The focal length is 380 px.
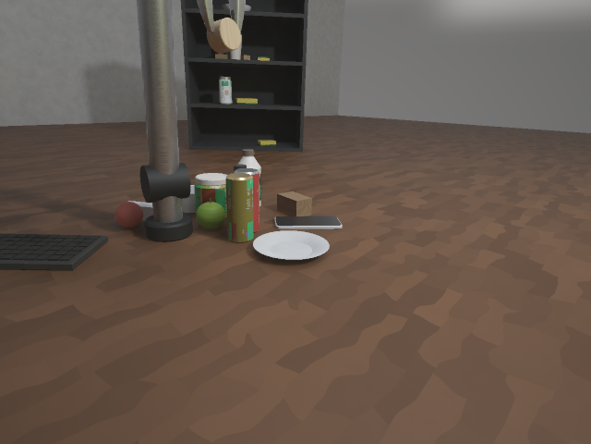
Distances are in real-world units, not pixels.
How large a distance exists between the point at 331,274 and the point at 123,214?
18.11 inches

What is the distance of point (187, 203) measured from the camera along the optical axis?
93.1cm

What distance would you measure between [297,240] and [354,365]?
0.37m

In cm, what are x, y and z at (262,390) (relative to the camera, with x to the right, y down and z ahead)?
(-3.3, 17.2, 38.4)

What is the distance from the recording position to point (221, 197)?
0.87 meters

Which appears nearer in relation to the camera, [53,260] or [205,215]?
[53,260]

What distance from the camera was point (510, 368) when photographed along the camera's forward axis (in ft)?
1.40

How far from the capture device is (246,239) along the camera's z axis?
2.479ft

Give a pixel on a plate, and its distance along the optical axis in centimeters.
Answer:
(291, 245), 74.5 centimeters

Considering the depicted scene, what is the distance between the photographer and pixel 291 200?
923 mm

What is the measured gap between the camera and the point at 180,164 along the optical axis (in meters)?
0.76

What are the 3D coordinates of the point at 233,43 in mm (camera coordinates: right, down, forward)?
(-74, -211, 445)

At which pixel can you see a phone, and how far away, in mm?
(307, 223), 863 mm

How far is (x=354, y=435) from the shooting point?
13.28 inches

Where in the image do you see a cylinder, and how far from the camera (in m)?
(224,36), 0.434 m

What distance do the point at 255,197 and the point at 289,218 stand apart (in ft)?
0.43

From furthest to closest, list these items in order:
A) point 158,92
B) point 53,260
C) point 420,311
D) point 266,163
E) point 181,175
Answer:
point 266,163 > point 181,175 > point 158,92 > point 53,260 > point 420,311

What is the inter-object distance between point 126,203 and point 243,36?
1562 millimetres

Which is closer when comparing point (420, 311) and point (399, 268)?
point (420, 311)

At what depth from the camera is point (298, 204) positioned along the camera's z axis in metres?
0.91

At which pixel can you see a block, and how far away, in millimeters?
(294,203), 917 millimeters
